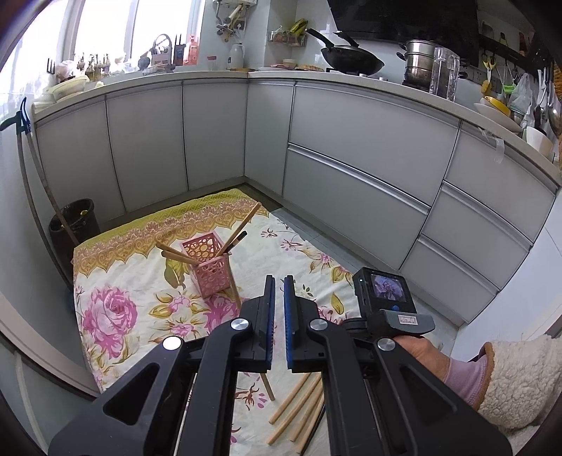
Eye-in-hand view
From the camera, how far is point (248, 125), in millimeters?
About 1206mm.
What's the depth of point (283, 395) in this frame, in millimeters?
Looks like 264mm.
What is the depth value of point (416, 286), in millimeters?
Roughly 776mm.
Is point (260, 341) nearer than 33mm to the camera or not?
no
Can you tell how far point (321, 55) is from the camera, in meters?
Depth: 1.17m.
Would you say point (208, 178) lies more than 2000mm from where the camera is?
no
